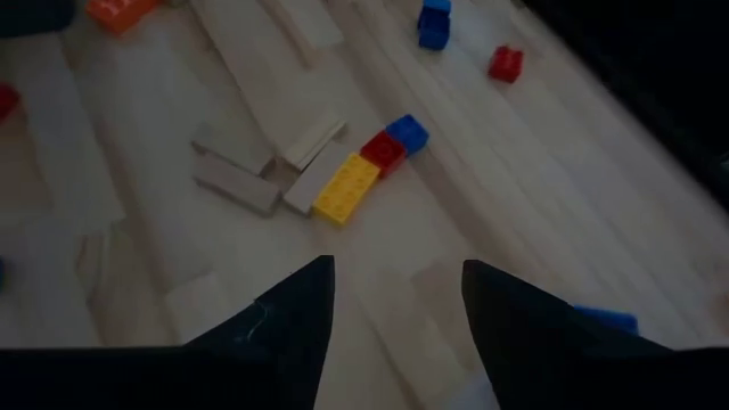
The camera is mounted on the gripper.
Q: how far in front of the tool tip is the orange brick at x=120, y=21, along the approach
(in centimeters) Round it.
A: 33 centimetres
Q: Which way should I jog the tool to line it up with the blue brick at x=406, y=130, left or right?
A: Right
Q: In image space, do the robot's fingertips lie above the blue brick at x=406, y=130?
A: No
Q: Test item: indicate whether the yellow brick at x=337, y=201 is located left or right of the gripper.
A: Left
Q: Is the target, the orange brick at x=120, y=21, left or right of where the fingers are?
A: Left
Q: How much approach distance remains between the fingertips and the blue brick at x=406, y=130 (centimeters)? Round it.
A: 27 centimetres
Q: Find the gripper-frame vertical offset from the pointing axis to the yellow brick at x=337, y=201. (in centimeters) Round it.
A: 5 centimetres down
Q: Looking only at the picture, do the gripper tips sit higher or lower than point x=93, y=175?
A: Lower
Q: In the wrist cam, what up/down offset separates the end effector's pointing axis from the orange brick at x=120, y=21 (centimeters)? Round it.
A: 10 centimetres up
